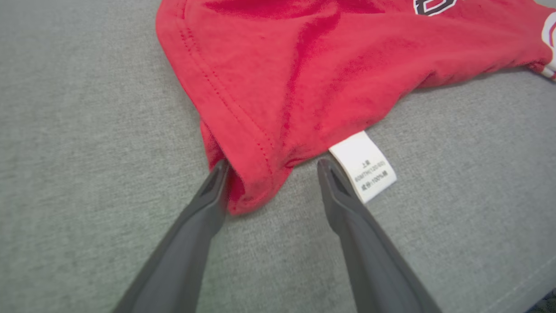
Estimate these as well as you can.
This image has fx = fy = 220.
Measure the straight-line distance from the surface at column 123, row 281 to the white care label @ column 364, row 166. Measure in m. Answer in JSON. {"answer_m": 0.116}
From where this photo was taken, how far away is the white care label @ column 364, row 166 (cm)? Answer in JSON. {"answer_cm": 11.2}
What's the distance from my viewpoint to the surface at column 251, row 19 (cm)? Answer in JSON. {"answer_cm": 14.7}
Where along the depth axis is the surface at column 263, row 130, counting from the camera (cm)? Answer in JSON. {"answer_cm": 10.5}
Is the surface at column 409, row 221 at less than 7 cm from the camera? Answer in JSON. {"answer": false}
